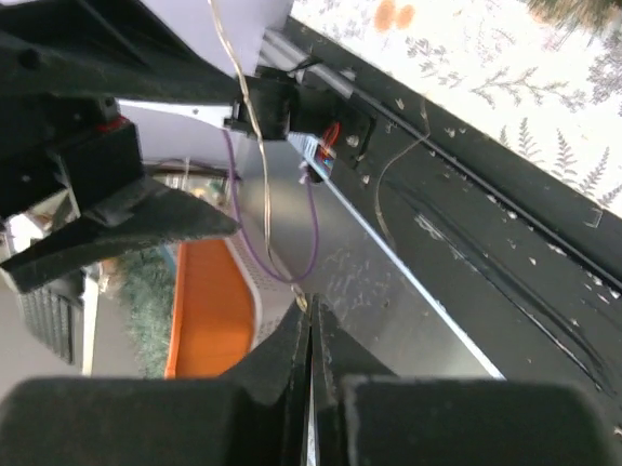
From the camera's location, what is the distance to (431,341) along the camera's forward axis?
44.1 cm

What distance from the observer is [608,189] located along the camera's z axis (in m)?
0.297

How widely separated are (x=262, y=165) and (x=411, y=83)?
40.5 cm

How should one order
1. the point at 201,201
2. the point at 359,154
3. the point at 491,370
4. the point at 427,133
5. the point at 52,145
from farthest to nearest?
the point at 359,154, the point at 427,133, the point at 491,370, the point at 201,201, the point at 52,145

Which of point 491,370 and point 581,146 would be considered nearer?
point 581,146

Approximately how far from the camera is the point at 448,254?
42.1 cm

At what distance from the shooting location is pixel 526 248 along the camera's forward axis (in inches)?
13.80

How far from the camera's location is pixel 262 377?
73 mm

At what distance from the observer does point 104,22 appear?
0.188m

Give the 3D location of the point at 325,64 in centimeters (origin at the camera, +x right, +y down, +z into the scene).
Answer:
(2.1, -24.9, 63.0)

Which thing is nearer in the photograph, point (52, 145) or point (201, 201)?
point (52, 145)

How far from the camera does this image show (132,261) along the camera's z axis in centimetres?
71.8

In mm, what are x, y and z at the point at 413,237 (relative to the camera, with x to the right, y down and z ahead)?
(112, 5, 462)

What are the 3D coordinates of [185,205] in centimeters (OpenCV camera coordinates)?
(-7.6, -1.6, 25.8)

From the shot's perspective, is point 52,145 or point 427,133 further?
point 427,133

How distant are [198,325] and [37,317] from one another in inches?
18.89

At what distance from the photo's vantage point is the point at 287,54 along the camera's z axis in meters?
0.725

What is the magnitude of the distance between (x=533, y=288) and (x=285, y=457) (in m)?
0.343

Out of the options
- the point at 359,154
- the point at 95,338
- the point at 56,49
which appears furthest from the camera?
the point at 95,338

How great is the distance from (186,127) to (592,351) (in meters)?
0.765

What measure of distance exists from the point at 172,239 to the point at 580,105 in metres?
0.306

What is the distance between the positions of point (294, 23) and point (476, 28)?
1.310ft

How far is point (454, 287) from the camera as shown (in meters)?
0.412
